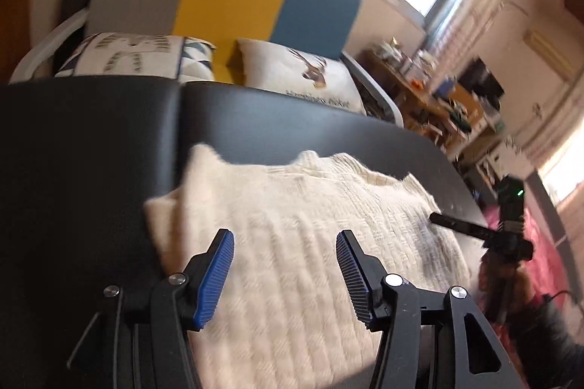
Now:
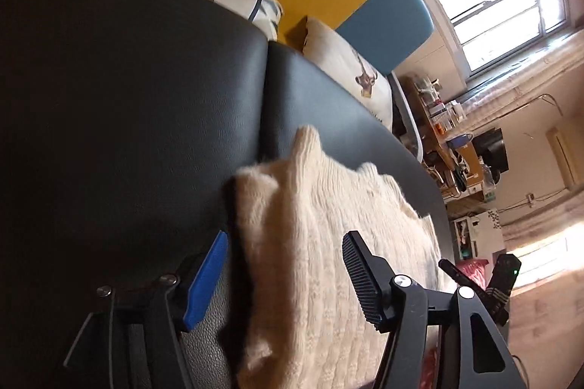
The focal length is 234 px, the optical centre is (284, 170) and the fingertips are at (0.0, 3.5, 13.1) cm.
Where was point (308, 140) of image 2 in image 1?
[198, 159]
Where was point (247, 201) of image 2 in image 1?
[153, 222]
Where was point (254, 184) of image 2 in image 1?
[158, 209]
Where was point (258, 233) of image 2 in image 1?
[166, 243]
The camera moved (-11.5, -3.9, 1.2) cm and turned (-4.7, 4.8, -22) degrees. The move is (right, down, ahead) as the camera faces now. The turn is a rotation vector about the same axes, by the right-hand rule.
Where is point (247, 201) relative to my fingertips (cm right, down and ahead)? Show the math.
In image 1: (153, 222)
Lens distortion: too large to triangulate
Estimated depth: about 17.1 cm
Right of the camera = (x - centre x) * depth / focal length = (247 - 284) * 17.1 / 234 = -2.7 cm
Down from the camera = (y - centre y) * depth / focal length = (201 - 170) * 17.1 / 234 = 2.3 cm
Offset = (right, down, depth) - fingertips = (-2.7, 2.3, 17.1) - (0.0, 3.5, 13.1) = (-2.7, -1.2, 4.0) cm
Between the fingers? no
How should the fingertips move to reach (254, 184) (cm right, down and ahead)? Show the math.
In image 1: (158, 209)
Lens distortion: too large to triangulate
Estimated depth: about 17.6 cm
Right of the camera = (x - centre x) * depth / focal length = (254 - 284) * 17.6 / 234 = -2.3 cm
Down from the camera = (y - centre y) * depth / focal length = (184 - 170) * 17.6 / 234 = 1.1 cm
Offset = (right, down, depth) - fingertips = (-2.3, 1.1, 17.6) - (0.0, 3.5, 13.1) = (-2.3, -2.4, 4.5) cm
Between the fingers? no
